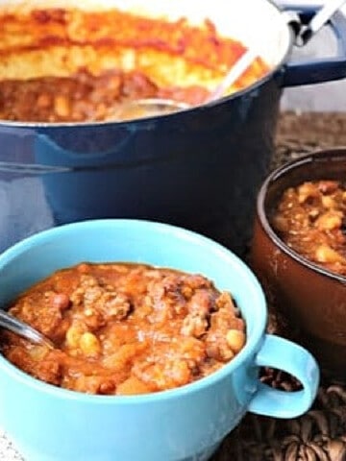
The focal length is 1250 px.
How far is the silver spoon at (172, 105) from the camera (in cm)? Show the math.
Edges: (110, 120), (259, 55)
Actual size parallel to the image plane ≈ 10.1 cm
Apparent size = √((259 − 110)² + (120 − 55)²) = 163 px
Distance from the camera = focal length × actual size / apparent size = 1250 × 10.1 / 163 = 77.5 cm
